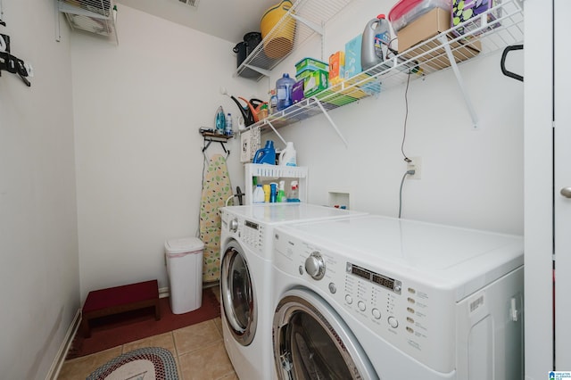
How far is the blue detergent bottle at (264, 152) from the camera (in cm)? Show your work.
Edge pixels: (267, 140), (267, 164)
True size ≈ 21.8 cm
Apparent size = 164 - 140 = 24 px
Focal length ≈ 220 px
Depth = focal length * true size / apparent size = 220 * 21.8 / 24 = 199.8 cm
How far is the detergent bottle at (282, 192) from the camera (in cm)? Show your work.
Edge pixels: (281, 180), (281, 202)
True size ≈ 20.2 cm
Apparent size = 202 - 180 = 22 px
Depth = focal length * true size / apparent size = 220 * 20.2 / 22 = 202.0 cm
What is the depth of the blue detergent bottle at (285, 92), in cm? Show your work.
Edge pixels: (284, 73), (284, 109)
True size ≈ 30.3 cm
Apparent size = 109 - 73 = 36 px
Depth = focal length * true size / apparent size = 220 * 30.3 / 36 = 185.2 cm
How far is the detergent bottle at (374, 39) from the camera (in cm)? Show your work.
Edge pixels: (380, 14), (375, 67)
True size ≈ 27.0 cm
Apparent size = sqrt((380 - 375)^2 + (67 - 14)^2) = 53 px
Depth = focal length * true size / apparent size = 220 * 27.0 / 53 = 112.1 cm
